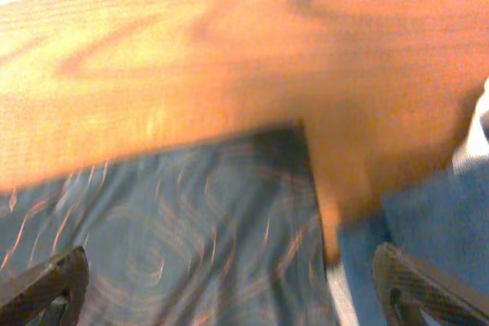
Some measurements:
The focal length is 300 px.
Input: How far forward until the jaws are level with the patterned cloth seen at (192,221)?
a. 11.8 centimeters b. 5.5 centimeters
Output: a
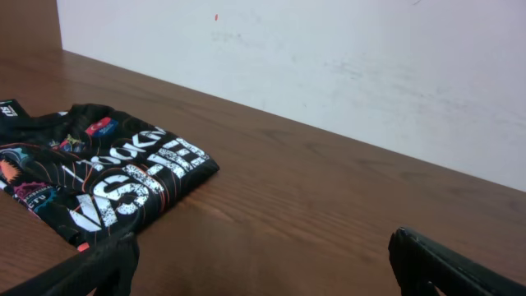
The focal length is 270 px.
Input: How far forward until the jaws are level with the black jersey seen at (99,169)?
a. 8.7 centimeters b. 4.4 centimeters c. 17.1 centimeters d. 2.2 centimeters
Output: c
